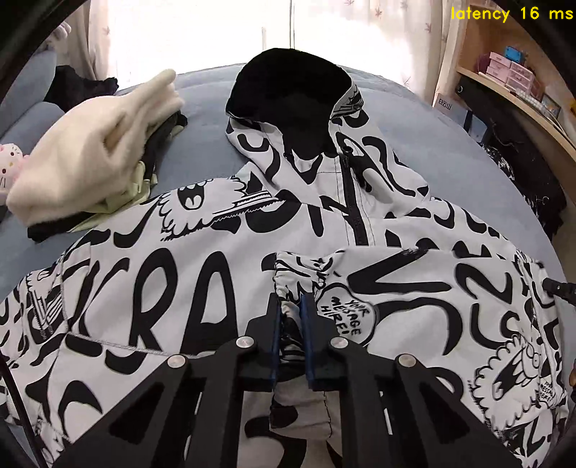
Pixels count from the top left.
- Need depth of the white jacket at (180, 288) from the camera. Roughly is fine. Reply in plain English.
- The white jacket at (180, 288) has a depth from the camera of 16 cm.
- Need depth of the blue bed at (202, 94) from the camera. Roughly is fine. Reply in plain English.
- The blue bed at (202, 94) has a depth from the camera of 45 cm.
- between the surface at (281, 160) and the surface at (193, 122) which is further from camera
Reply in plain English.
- Checking the surface at (281, 160) against the surface at (193, 122), the farther from the camera turns out to be the surface at (193, 122).
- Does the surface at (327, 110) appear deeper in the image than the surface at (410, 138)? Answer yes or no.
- No.
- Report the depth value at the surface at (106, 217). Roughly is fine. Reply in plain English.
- The surface at (106, 217) lies at roughly 20 cm from the camera.
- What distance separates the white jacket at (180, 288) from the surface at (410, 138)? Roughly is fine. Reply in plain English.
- The straight-line distance between the white jacket at (180, 288) and the surface at (410, 138) is 47 cm.
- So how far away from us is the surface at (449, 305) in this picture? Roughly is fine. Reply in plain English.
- In this image, the depth of the surface at (449, 305) is roughly 15 cm.
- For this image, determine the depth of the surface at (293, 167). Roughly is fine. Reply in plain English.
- The distance between the lens and the surface at (293, 167) is 25 cm.
